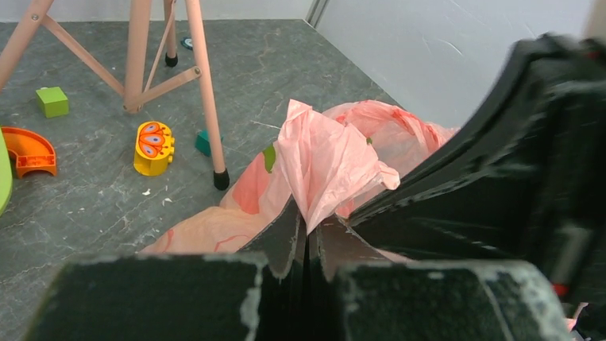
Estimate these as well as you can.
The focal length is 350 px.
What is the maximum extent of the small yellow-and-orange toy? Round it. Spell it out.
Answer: seven centimetres
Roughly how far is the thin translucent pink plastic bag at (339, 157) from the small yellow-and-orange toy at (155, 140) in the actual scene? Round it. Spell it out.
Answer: thirty-seven centimetres
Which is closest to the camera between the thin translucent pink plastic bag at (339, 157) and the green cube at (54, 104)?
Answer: the thin translucent pink plastic bag
